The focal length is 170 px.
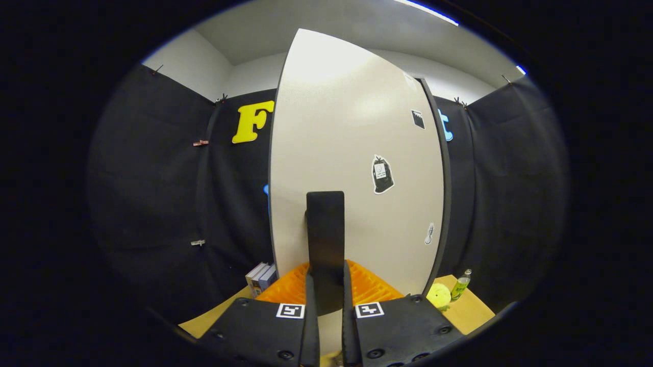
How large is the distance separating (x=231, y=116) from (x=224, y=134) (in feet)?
0.445

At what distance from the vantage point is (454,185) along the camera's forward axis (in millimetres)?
787

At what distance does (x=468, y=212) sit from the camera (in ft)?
2.545

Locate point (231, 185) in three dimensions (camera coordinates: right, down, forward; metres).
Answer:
(-0.540, -0.027, 0.796)

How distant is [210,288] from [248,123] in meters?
1.156

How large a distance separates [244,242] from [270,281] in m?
0.450

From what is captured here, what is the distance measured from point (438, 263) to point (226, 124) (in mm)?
1185

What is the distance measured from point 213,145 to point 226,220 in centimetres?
51.3

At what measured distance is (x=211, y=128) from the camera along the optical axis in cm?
77.8

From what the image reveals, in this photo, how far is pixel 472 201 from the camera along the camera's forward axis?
0.772 m

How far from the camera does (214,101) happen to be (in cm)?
79.2

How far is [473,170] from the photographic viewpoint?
0.771m

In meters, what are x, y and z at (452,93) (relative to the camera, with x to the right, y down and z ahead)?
(0.938, -0.854, 0.802)

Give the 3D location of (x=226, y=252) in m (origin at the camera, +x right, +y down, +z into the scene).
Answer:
(-0.618, 0.423, 0.783)

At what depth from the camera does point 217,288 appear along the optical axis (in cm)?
68.3

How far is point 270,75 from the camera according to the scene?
0.806m

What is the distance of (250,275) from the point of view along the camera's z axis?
1.472 feet

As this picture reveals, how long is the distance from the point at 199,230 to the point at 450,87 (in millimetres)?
2075
